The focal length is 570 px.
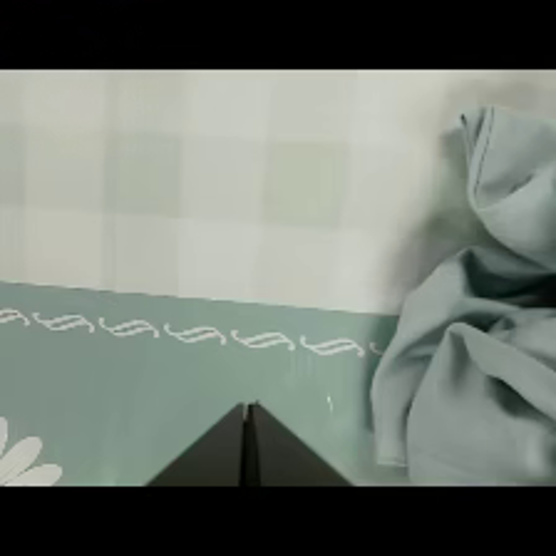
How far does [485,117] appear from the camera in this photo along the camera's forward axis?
0.888ft

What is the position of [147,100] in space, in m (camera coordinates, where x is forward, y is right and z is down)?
(0.282, -0.046, -0.103)

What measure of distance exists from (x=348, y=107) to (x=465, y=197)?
7.2 centimetres

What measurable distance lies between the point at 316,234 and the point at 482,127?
92 millimetres

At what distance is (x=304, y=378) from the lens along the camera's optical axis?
30.9cm

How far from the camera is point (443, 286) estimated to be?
0.292 meters

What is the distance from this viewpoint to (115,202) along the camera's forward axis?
0.296 meters

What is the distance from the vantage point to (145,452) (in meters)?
0.327

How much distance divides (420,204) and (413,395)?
0.102m

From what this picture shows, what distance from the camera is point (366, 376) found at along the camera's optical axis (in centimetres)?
30.8

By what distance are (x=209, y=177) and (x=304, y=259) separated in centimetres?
6.4

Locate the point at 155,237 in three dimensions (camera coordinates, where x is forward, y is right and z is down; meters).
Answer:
(0.299, -0.045, -0.038)

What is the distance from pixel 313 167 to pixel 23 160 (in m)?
0.149

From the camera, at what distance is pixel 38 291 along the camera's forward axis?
31.1 centimetres

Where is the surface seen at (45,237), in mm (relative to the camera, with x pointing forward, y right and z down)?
(304, -104, -38)

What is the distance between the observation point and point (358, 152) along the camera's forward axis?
28.0 cm

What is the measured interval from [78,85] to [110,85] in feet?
0.054

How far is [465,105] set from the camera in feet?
0.888
